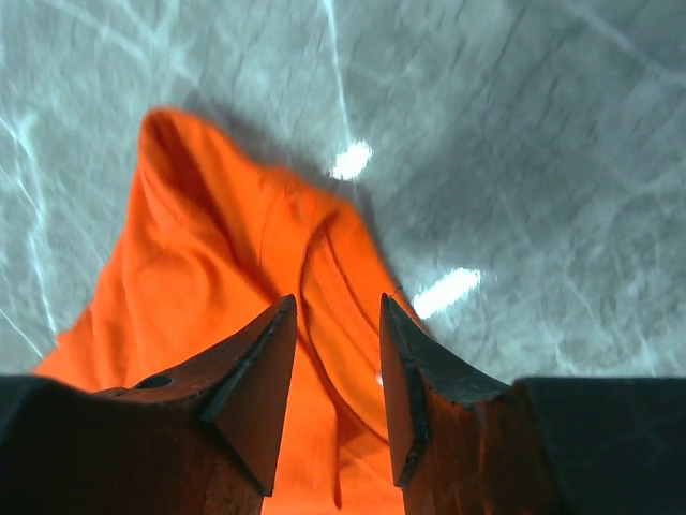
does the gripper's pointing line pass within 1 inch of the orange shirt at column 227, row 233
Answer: No.
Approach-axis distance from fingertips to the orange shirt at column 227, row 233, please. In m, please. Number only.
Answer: 0.036
